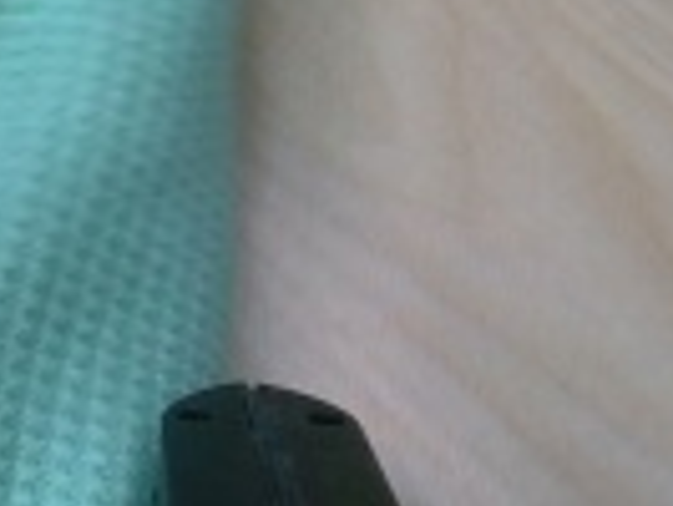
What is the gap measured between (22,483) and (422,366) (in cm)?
5.4

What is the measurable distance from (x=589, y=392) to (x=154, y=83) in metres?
0.06

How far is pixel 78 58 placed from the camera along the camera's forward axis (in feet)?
0.37

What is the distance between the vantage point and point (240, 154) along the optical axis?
14.5 centimetres

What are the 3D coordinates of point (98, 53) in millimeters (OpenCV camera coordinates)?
(-25, -21, 115)

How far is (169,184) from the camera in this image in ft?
0.37

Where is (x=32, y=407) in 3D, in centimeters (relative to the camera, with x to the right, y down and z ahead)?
(-2.6, 1.3, 9.1)

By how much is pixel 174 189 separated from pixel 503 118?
0.05m

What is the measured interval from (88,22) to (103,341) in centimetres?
4.0

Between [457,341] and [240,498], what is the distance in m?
0.06

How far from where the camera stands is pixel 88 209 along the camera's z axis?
101 millimetres

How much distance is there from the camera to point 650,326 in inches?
5.27

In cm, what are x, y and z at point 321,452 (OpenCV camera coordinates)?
(-0.1, 1.6, 8.7)

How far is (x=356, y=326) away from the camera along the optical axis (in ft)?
0.43

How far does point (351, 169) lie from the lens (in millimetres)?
144

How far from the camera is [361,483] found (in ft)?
0.27

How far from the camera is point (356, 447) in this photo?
89 millimetres
